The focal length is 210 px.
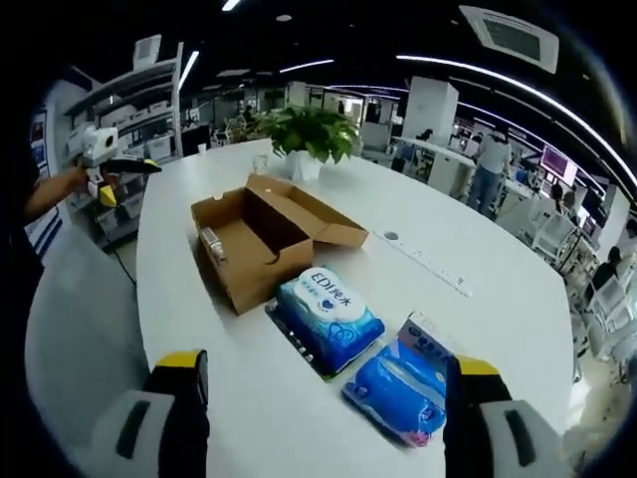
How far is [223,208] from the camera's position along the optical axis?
47.9 centimetres

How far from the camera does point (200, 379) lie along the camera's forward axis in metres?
0.071

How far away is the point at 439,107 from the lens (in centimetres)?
361.3

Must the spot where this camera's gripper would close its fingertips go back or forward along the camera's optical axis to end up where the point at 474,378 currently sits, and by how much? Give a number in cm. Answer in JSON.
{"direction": "back", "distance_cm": 6.1}

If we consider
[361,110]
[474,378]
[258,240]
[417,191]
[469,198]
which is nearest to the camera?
[474,378]

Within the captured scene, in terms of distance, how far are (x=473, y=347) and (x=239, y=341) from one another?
399mm

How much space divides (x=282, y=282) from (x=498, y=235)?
0.826 metres

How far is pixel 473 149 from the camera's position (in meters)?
3.721

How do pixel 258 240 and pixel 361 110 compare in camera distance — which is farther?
pixel 361 110

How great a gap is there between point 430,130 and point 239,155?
4838 millimetres

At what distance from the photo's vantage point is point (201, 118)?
449.9 centimetres

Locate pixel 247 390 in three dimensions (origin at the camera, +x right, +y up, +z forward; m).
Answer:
(-0.106, -0.177, 0.224)

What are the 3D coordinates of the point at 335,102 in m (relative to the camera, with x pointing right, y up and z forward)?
(0.268, 4.863, 5.250)

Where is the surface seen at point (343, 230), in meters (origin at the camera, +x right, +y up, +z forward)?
(0.030, 0.049, 0.374)

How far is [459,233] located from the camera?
1.950 feet

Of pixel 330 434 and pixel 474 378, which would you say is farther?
pixel 330 434

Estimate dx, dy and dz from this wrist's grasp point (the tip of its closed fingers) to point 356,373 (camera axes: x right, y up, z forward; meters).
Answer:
(0.022, -0.078, 0.085)

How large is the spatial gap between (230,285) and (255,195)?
26.9 cm

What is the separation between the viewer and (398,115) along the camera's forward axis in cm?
453.9

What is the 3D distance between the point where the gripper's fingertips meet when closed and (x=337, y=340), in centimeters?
12.2

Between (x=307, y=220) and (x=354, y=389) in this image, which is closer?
(x=354, y=389)

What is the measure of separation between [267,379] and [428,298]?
0.322 m

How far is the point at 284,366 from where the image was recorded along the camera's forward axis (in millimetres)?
259

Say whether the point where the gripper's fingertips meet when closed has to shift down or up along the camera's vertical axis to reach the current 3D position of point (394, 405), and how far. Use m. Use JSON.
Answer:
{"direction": "down", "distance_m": 0.109}

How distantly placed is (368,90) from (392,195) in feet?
20.127

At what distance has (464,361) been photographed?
82 mm

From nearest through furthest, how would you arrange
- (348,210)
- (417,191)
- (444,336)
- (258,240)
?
1. (444,336)
2. (258,240)
3. (348,210)
4. (417,191)
